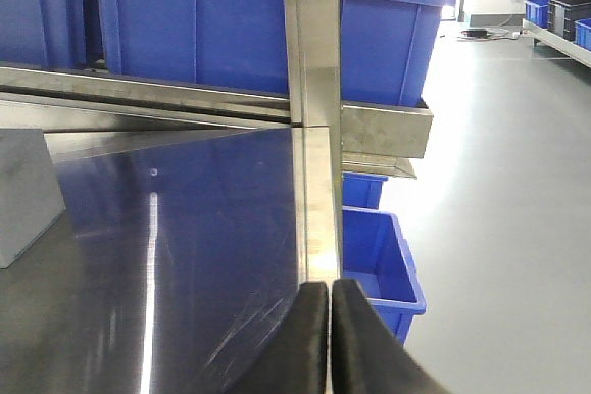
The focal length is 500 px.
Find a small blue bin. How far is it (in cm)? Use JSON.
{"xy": [380, 269], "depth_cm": 123.7}
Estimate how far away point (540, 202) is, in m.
2.036
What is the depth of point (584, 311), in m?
1.466
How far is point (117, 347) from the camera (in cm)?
31.5
